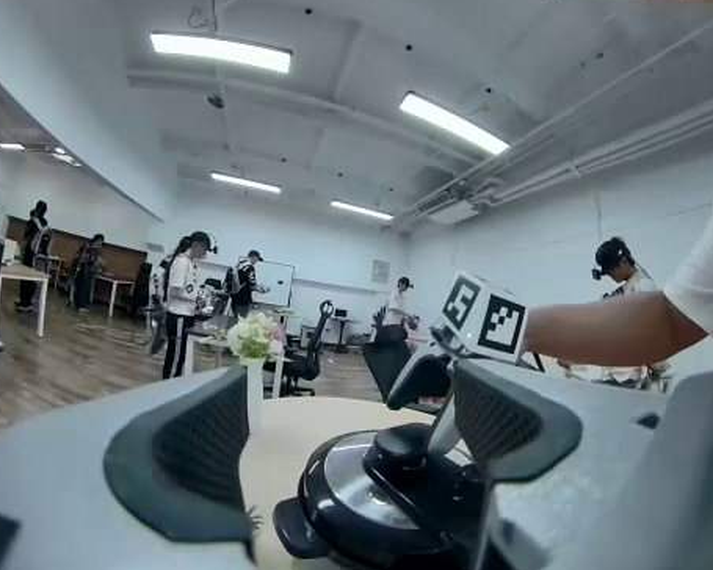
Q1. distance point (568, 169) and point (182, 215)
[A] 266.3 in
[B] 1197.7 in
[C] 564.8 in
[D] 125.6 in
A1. A

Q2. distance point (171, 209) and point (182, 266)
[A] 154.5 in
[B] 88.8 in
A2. A

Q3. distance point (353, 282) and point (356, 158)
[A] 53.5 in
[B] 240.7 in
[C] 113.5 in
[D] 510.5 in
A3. C

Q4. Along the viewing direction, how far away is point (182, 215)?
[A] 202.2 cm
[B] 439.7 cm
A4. B

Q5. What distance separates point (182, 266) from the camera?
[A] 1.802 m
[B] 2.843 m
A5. A

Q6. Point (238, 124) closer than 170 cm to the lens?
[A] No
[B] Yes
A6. A

